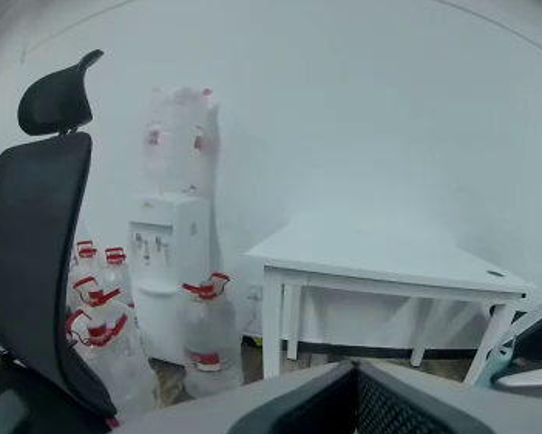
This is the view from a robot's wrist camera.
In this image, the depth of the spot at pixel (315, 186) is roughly 111 centimeters.
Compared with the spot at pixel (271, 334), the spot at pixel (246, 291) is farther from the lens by 63 centimeters.
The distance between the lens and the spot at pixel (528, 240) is 79 centimeters.
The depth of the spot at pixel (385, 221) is 103 centimeters.
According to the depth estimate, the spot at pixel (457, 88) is 86 centimeters from the camera.
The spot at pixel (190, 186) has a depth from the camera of 114 centimeters.
